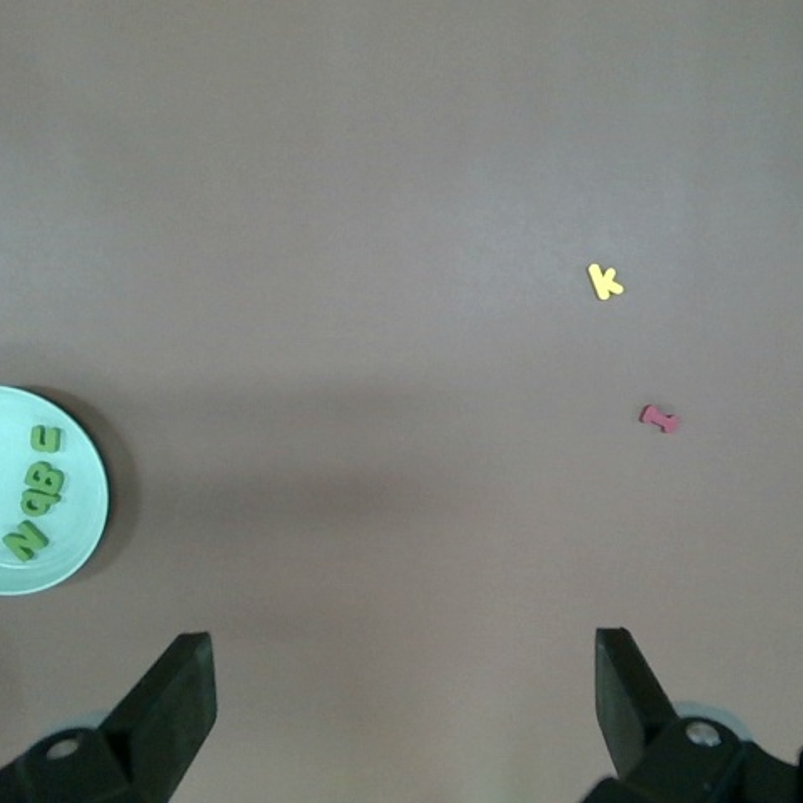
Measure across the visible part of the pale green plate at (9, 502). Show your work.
True span ≈ 19.6 cm
Opposite edges: (9, 387), (9, 594)
Span in the image = 594 - 387 = 207 px
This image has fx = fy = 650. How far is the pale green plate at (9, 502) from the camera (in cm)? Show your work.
Distance = focal length × true span / span in the image = 650 × 19.6 / 207 = 61.5 cm
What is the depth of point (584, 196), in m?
0.575
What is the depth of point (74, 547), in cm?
61.2
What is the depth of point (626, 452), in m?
0.611
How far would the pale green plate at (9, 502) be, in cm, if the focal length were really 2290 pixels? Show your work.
Distance = focal length × true span / span in the image = 2290 × 19.6 / 207 = 216.8 cm
